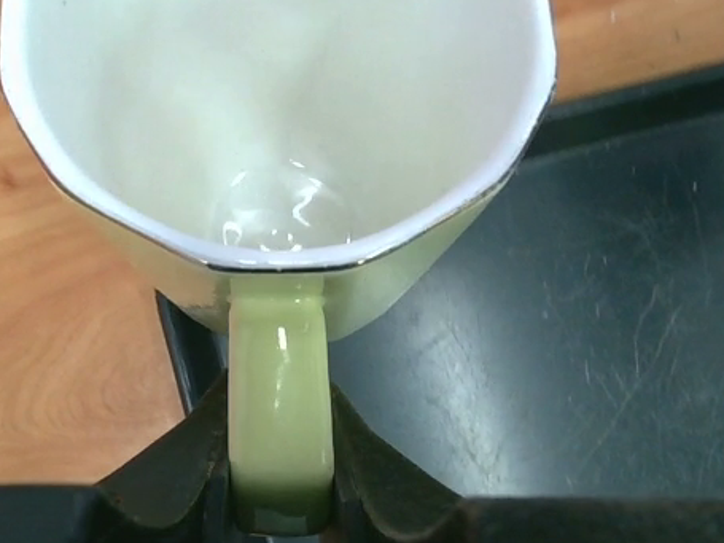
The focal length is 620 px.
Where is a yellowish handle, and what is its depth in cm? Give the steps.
Pixel: (279, 381)
Opposite edges: (278, 289), (283, 533)
Apparent span = sqrt((283 - 278)**2 + (533 - 289)**2) = 244 px
True span ~ 4.0 cm
Distance from the camera = focal length * true span / apparent span = 620 * 4.0 / 244 = 10.2 cm
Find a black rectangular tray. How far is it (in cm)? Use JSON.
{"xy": [589, 349], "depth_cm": 24.9}
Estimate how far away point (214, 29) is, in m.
0.14
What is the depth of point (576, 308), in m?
0.25
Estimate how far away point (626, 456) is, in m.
0.25
